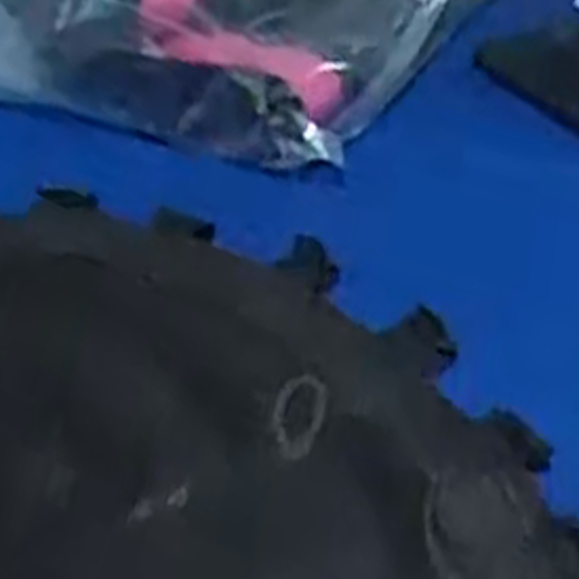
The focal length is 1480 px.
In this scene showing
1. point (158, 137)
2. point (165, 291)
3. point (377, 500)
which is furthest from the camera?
point (158, 137)

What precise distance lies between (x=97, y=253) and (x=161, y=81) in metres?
0.117

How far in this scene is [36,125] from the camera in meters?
0.890

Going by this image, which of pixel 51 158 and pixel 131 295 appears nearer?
pixel 131 295

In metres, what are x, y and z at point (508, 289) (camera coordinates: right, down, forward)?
(0.112, 0.000, 0.760)

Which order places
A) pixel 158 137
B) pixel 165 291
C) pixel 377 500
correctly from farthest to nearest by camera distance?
1. pixel 158 137
2. pixel 165 291
3. pixel 377 500

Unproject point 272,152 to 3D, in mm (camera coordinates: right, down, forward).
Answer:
(-9, -73, 784)

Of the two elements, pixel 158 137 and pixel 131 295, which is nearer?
pixel 131 295

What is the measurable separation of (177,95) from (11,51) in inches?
5.16

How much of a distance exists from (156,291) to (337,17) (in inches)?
8.95

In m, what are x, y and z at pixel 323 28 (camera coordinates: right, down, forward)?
(0.020, -0.150, 0.844)

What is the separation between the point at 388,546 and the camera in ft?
1.763

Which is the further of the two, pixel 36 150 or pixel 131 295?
pixel 36 150

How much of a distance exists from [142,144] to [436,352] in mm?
272

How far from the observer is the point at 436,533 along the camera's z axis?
20.88 inches

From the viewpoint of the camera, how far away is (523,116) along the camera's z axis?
79.3 cm

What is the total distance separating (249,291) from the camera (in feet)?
2.286

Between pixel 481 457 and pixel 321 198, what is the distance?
0.800ft

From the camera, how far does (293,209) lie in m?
0.795

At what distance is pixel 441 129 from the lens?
0.785m

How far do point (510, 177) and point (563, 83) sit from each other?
16.2 centimetres

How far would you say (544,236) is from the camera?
2.463 ft

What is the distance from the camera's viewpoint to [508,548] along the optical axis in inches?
20.37
